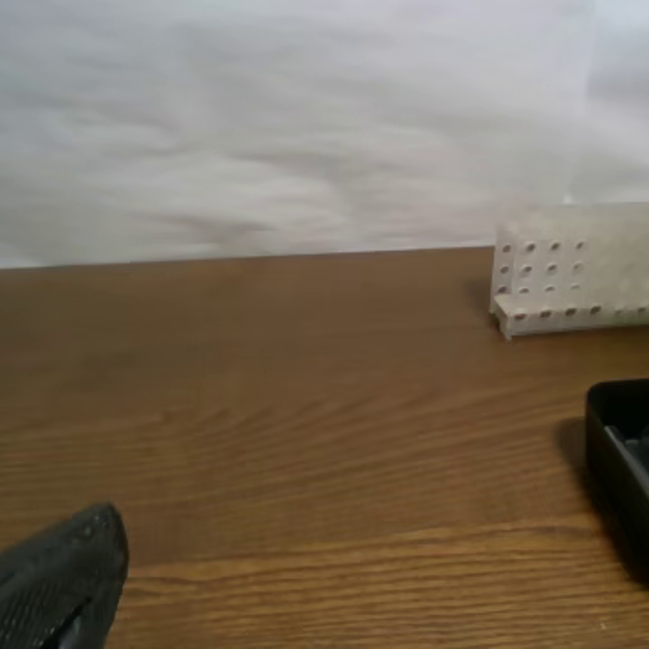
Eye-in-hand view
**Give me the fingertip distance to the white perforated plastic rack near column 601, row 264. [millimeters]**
About 416 millimeters.

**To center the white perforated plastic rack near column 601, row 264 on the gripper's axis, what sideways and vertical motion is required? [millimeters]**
147 millimeters right, then 90 millimeters down.

